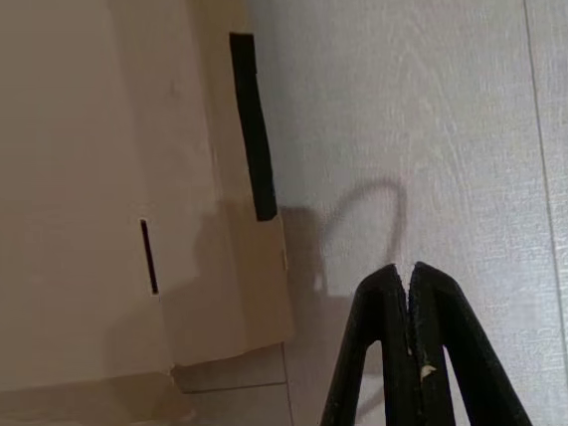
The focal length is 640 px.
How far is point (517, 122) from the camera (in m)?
0.444
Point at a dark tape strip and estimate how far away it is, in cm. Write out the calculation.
Location: (252, 126)
Endpoints: (240, 33), (266, 221)
Span in pixels = sqrt((266 - 240)^2 + (221 - 33)^2) = 190 px
Real span: about 11.2 cm
Depth = focal length * real span / span in pixels = 640 * 11.2 / 190 = 37.7 cm
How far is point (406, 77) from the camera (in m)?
0.455
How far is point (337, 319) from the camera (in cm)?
48.1
